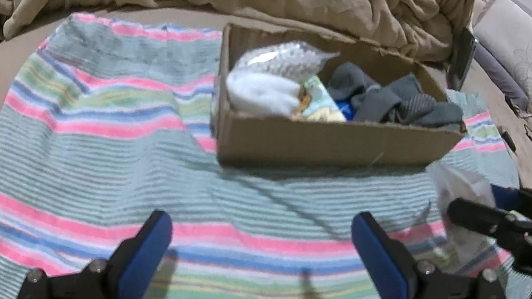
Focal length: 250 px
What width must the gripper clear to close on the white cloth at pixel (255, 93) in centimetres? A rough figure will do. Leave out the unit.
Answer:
5
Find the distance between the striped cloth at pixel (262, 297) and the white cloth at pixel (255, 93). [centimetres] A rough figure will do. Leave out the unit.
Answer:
13
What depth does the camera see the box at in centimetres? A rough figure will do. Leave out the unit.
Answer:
17
